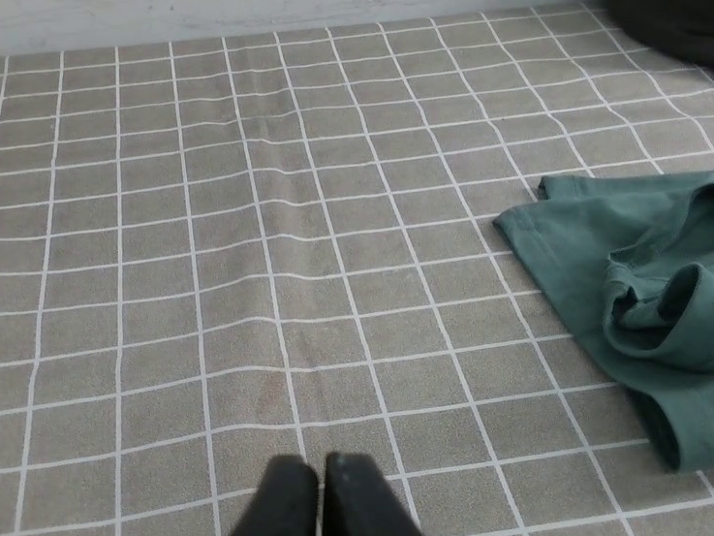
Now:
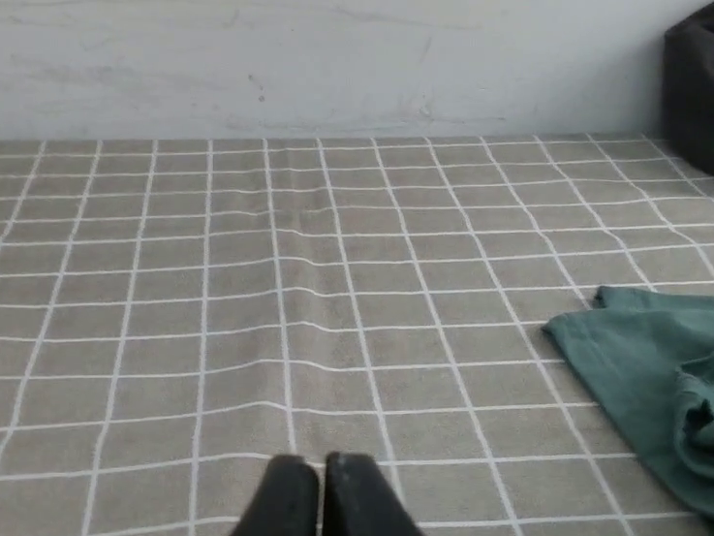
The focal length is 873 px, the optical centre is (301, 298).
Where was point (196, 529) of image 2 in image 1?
[212, 438]
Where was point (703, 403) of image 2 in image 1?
[629, 290]
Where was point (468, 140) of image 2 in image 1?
[419, 23]
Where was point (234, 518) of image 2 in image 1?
[241, 424]
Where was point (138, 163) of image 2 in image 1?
[102, 74]
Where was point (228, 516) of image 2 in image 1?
[238, 425]
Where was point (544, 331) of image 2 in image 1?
[495, 225]
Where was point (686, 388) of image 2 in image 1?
[614, 277]
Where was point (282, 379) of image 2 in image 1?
[269, 293]
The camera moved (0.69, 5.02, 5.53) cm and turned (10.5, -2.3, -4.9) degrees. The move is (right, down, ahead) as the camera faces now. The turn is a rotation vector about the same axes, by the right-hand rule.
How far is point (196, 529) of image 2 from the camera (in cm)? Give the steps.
Same point in image 1: (212, 438)
Lens distortion: small
Corrected for the turn = (212, 438) rotated by (-10.5, 2.3, 4.9) degrees = (225, 601)
Shift in y = 601 - 529 = 72 px
Pixels from centre = 601 - 298 = 303 px
Depth = (focal length · move down - pixels from centre · move ahead) / shift = (873 · 5.02 - 303 · 5.53) / 72 = (4382.46 - 1675.59) / 72 = 2706.87 / 72 = 37.6 cm
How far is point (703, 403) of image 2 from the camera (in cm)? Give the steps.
Same point in image 1: (629, 290)
Lens distortion: small
Corrected for the turn = (629, 290) rotated by (-10.5, 2.3, 4.9) degrees = (669, 483)
Shift in y = 483 - 403 = 80 px
Pixels from centre = 483 - 298 = 185 px
Depth = (focal length · move down - pixels from centre · move ahead) / shift = (873 · 5.02 - 185 · 5.53) / 80 = (4382.46 - 1023.05) / 80 = 3359.41 / 80 = 42.0 cm
